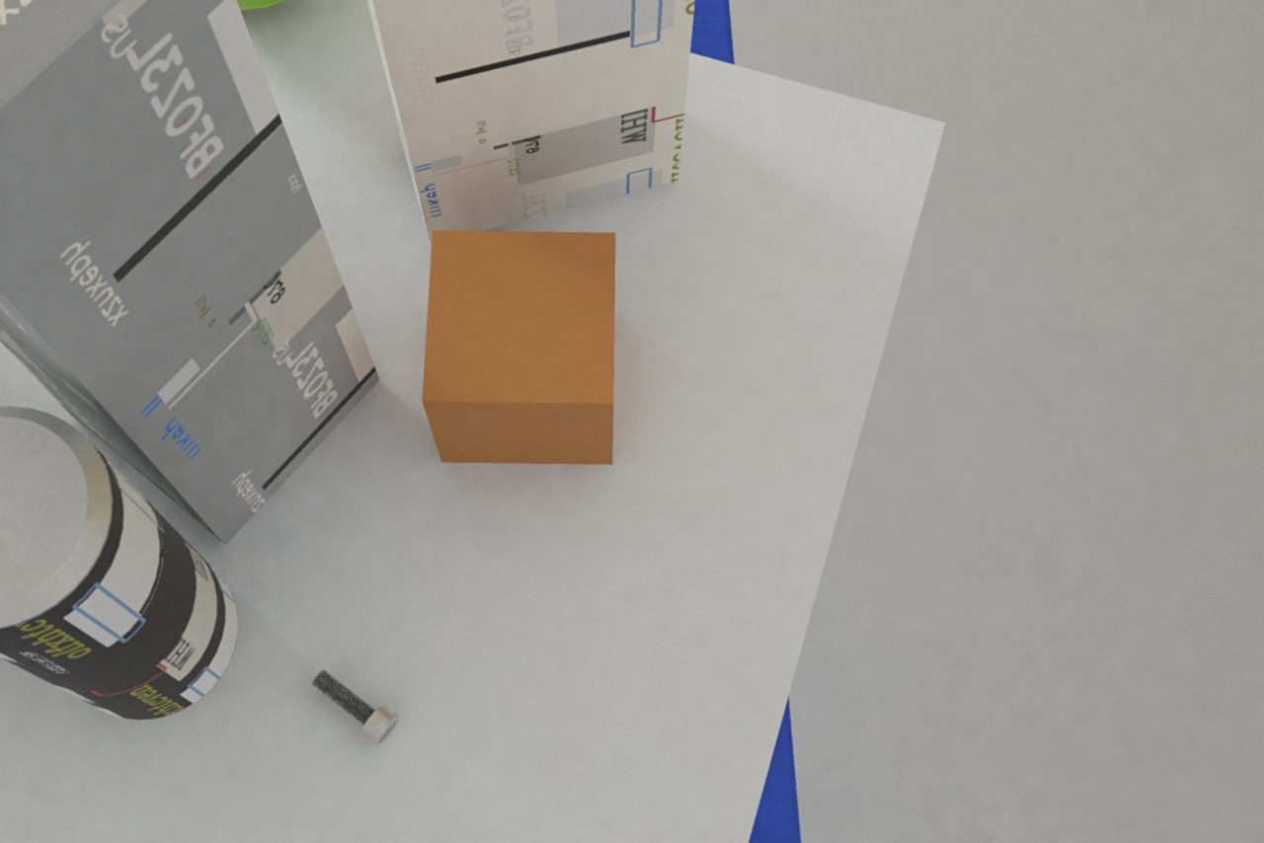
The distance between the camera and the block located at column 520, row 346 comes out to 43.7 centimetres.
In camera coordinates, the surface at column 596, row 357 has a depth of 43.6 centimetres.
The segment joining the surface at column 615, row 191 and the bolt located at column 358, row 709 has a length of 19.4 centimetres.
